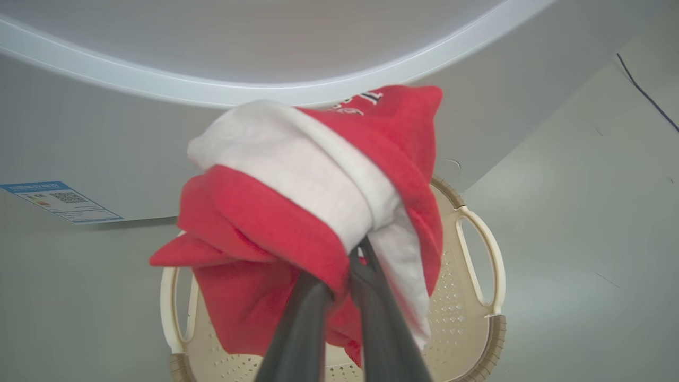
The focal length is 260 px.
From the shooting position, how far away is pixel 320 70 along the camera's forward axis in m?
0.195

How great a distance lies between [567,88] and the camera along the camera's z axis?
0.722ft

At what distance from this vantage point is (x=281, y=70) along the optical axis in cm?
19.3

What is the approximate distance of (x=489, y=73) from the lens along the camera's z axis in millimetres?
198

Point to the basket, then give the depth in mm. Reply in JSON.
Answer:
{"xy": [480, 255], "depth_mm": 473}

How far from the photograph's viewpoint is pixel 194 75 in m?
0.190

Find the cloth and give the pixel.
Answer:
[297, 211]

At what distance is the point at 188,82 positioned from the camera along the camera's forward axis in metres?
0.192

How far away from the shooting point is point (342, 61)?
190mm

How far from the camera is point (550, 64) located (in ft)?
0.637
